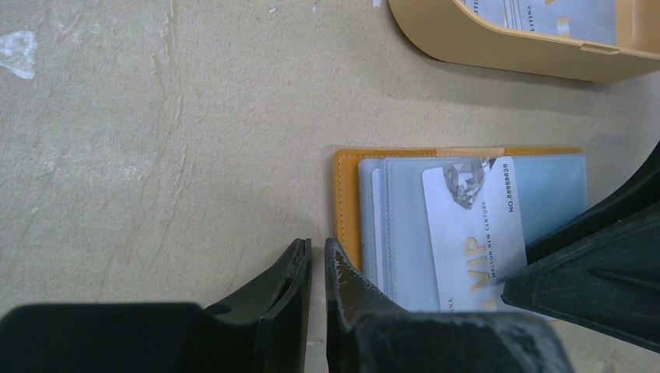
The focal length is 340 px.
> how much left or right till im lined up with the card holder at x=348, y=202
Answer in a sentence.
Measured sideways from the fingers, the position of the card holder at x=348, y=202 is 14 millimeters to the right.
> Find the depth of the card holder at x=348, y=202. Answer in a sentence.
The depth of the card holder at x=348, y=202 is 154 millimeters.
